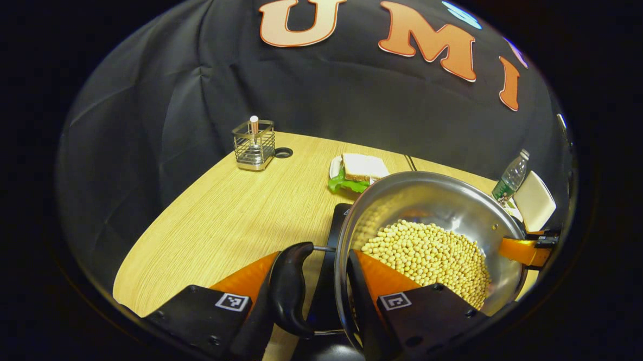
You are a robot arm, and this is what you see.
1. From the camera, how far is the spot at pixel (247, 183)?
about 359 mm
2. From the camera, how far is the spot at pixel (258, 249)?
about 237 mm
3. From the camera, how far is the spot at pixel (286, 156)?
about 467 mm
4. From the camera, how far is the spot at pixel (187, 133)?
about 468 mm
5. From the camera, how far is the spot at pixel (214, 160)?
about 630 mm
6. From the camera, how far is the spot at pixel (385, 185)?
about 189 mm
